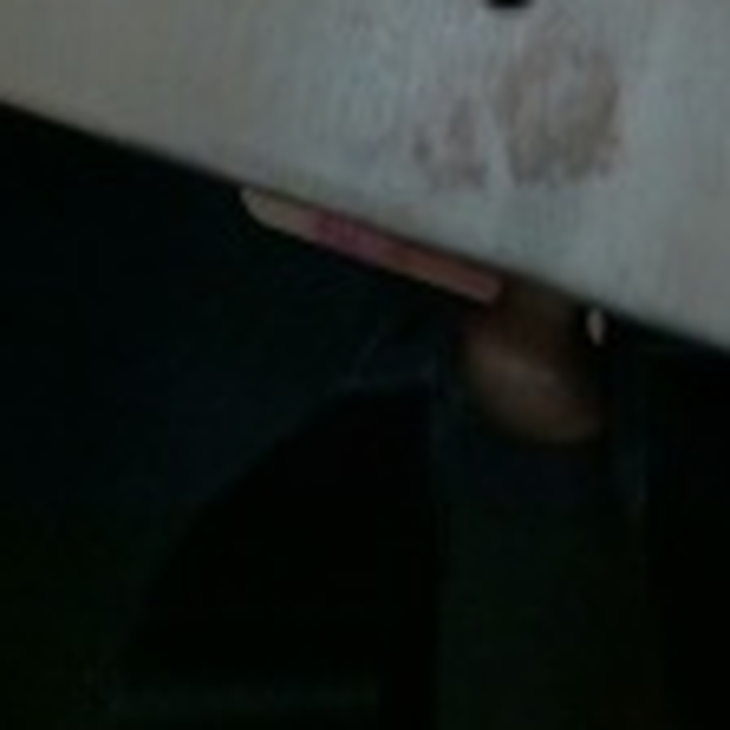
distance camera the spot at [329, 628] Approximately 7.6 cm
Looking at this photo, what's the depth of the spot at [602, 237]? Approximately 9.2 cm
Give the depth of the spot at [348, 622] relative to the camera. Approximately 7.6 cm
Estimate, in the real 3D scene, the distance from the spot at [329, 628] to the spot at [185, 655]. Approximately 1.0 cm
